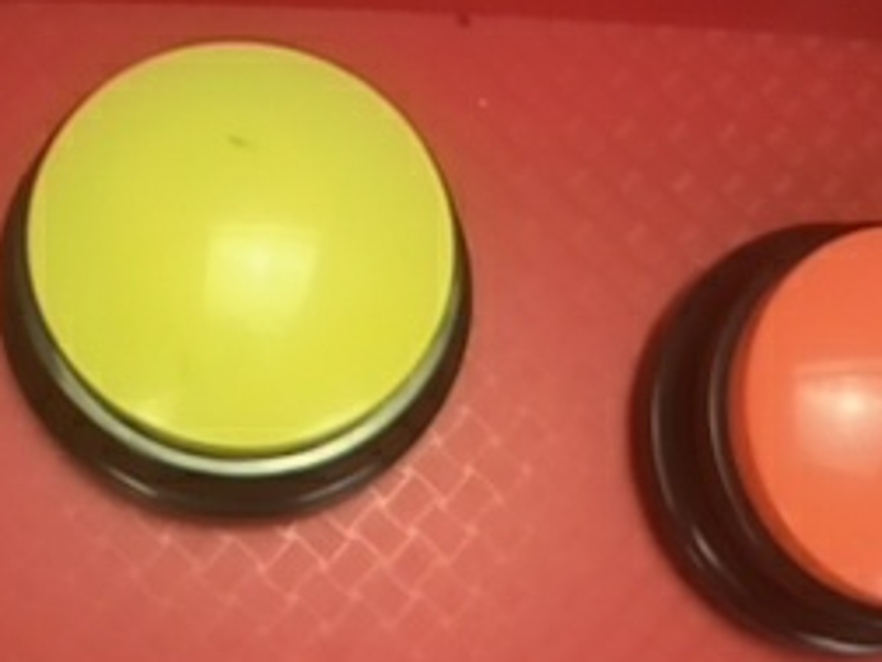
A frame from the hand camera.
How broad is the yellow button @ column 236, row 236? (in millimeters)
Just about 70 millimeters.
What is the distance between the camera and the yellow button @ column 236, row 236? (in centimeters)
18.3 centimeters or so.
